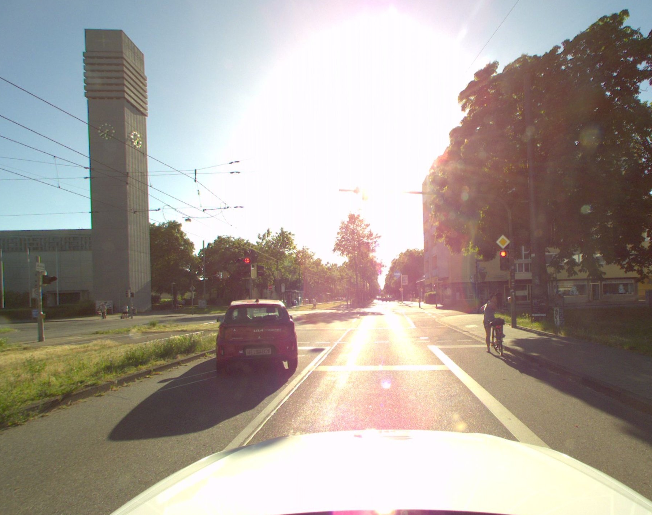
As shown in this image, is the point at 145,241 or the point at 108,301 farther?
the point at 145,241

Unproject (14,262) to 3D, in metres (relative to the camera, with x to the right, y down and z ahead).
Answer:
(-54.41, 1.35, 71.98)

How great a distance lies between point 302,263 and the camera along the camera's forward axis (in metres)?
68.5

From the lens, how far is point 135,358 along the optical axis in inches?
354

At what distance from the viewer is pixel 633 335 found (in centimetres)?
884

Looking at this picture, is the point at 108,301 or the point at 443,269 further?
the point at 108,301

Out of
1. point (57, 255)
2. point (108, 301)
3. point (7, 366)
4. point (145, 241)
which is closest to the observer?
point (7, 366)

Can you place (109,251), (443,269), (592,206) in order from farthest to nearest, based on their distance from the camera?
1. (109,251)
2. (443,269)
3. (592,206)

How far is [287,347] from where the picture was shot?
7178 mm

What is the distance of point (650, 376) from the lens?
481 cm

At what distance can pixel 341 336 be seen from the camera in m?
13.4

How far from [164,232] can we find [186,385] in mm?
70547

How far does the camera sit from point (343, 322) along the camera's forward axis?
829 inches

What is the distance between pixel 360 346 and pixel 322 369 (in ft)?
11.4

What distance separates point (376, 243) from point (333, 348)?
147 feet

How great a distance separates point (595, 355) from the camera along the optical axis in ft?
21.5

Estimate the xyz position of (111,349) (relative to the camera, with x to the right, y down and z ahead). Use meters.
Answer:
(-6.38, 2.82, 11.50)

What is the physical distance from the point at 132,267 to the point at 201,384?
55.2 m

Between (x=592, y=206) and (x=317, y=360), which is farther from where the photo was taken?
(x=592, y=206)

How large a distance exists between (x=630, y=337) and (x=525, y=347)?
2907mm

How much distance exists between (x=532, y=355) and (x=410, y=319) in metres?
14.5

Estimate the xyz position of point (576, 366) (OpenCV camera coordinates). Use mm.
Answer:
(4871, 2051, 5991)

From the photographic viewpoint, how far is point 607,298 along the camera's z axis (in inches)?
1611
